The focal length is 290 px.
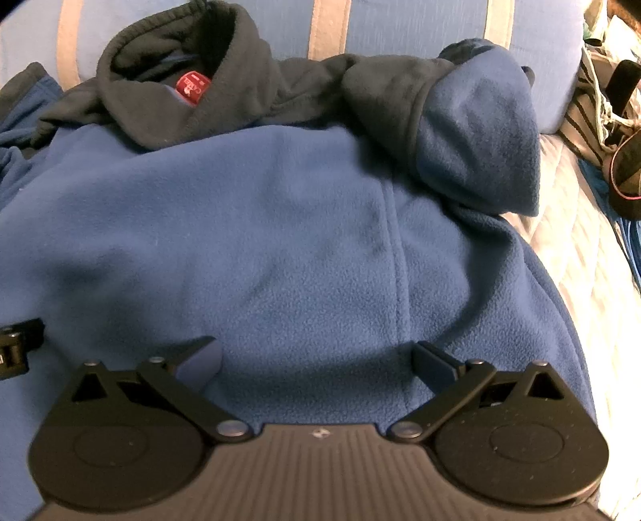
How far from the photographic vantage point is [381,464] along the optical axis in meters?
0.045

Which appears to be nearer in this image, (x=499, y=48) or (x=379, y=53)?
(x=499, y=48)

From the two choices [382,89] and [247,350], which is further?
[382,89]

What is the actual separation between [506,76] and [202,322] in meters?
0.247

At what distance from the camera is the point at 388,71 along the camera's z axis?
188 millimetres

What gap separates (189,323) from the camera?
120 millimetres

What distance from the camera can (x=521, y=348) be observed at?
115 mm

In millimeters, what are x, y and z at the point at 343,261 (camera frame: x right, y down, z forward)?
(13, -4, 143)

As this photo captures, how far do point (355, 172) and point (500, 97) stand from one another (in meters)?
0.114

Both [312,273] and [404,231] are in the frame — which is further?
[404,231]

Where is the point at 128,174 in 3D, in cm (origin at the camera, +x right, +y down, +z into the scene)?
(-10.7, -5.4, 13.7)

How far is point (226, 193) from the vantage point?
0.156 m

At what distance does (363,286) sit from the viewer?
137mm

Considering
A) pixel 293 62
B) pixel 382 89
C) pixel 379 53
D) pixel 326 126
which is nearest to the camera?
pixel 382 89

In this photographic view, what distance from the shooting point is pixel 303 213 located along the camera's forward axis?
0.520 feet

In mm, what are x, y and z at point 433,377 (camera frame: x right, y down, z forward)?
(42, 39, 97)

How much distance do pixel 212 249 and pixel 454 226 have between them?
0.142m

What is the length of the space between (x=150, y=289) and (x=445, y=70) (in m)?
0.240

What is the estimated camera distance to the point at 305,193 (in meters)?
0.164

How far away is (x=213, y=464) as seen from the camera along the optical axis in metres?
0.043

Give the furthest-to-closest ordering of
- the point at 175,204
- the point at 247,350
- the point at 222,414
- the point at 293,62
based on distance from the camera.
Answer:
the point at 293,62
the point at 175,204
the point at 247,350
the point at 222,414

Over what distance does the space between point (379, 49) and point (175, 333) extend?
0.382m

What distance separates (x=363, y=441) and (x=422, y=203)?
6.20 inches
